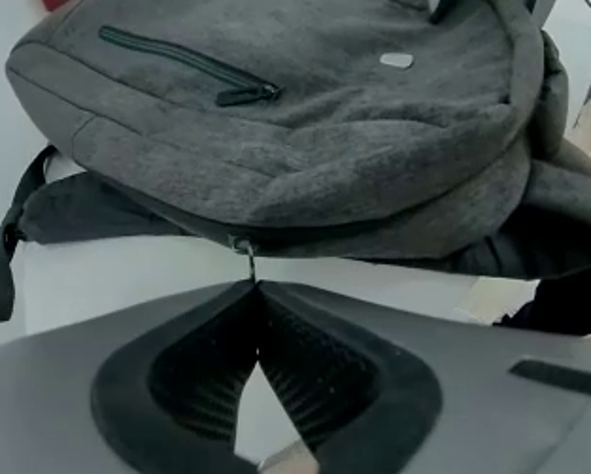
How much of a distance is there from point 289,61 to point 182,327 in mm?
169

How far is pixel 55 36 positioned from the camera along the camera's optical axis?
0.476 feet

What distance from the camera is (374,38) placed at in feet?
0.587

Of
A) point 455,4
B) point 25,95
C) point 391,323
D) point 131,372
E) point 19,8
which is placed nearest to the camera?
point 131,372

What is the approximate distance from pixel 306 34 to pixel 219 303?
0.615 feet

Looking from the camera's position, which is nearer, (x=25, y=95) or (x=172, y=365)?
(x=172, y=365)

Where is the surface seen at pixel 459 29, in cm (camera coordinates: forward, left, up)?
(17.6, -14.1, 15.4)

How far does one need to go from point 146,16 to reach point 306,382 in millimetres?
259

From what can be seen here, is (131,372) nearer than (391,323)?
Yes

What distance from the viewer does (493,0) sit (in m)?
0.160

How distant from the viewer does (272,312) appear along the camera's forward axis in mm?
104

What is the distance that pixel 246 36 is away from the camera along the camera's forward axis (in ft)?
0.545

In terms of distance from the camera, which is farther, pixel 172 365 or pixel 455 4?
pixel 455 4

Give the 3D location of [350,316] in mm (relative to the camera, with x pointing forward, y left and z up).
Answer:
(89, -16, -24)

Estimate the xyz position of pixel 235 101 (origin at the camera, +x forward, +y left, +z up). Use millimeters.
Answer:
(153, 35, 80)

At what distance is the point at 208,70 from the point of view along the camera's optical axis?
0.516 feet

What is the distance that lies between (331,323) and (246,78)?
0.150 metres

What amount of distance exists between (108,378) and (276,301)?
5.7cm

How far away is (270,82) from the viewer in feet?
0.529

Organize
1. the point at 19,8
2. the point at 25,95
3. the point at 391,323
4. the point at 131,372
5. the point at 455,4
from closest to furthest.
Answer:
the point at 131,372 → the point at 391,323 → the point at 25,95 → the point at 455,4 → the point at 19,8

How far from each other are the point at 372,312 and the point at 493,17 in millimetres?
241

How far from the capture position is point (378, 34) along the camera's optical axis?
0.179 metres

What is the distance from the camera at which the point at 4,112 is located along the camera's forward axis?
333 millimetres
